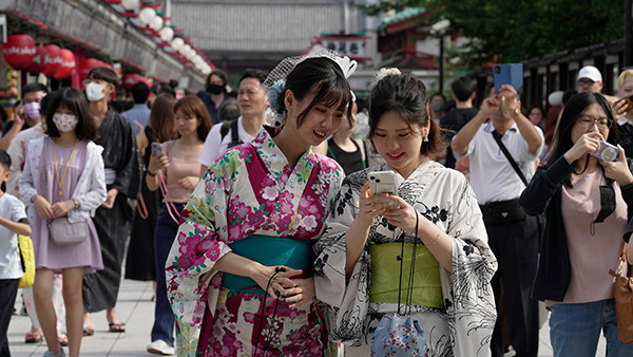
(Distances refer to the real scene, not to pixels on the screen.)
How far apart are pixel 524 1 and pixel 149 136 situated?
11756 millimetres

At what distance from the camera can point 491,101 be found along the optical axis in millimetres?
6238

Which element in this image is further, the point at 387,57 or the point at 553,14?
the point at 387,57

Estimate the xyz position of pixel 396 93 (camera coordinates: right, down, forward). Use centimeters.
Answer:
(29, -31, 353)

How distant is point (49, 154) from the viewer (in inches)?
255

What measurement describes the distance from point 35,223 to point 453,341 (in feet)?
12.5

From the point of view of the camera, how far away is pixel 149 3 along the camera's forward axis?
24.8m

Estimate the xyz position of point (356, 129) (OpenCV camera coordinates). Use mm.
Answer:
(336, -417, 8312)

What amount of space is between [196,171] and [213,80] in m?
4.32

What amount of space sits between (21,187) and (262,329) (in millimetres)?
3355

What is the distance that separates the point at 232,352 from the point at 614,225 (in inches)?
79.4

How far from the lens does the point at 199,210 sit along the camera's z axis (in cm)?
367

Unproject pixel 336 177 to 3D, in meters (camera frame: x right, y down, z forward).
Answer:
(0.08, 0.00, 3.79)

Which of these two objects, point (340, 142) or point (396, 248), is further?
point (340, 142)

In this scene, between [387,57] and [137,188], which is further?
[387,57]

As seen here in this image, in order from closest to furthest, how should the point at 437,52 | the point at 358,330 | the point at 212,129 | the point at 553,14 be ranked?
the point at 358,330 → the point at 212,129 → the point at 553,14 → the point at 437,52

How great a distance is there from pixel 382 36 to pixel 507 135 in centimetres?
4805

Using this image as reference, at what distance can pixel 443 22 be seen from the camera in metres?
21.8

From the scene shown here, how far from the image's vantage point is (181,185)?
7.04 meters

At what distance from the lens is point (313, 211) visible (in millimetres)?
3686

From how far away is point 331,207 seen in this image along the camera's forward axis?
371cm

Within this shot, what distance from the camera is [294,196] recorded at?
3.66 m

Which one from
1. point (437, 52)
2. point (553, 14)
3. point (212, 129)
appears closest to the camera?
point (212, 129)
